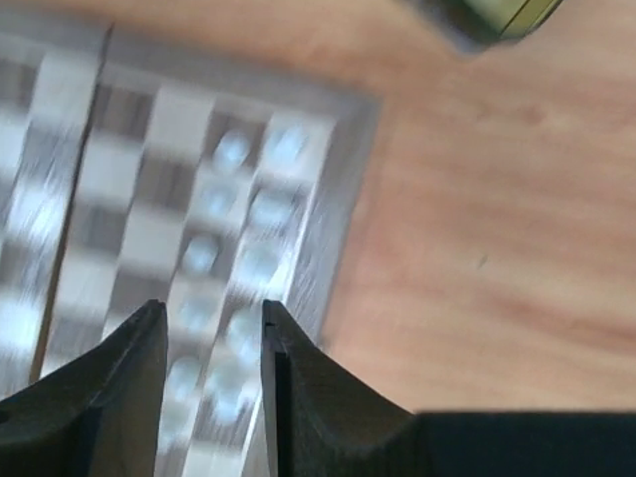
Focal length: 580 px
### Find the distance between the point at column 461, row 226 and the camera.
0.35 meters

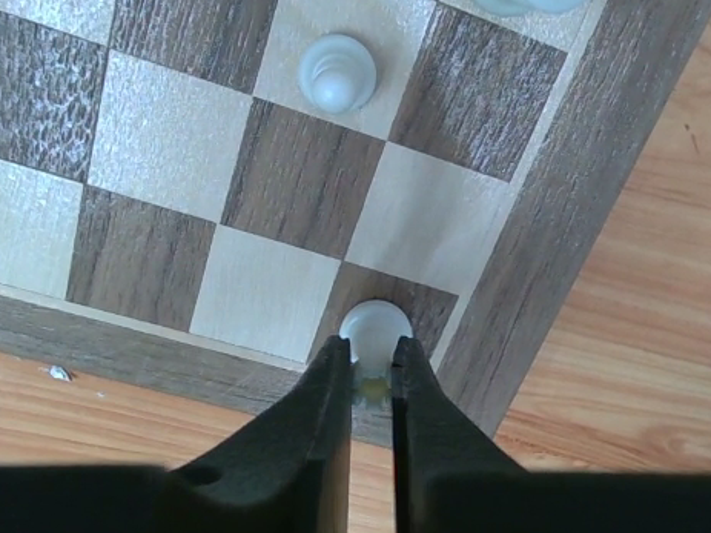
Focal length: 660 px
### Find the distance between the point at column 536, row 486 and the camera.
0.03 meters

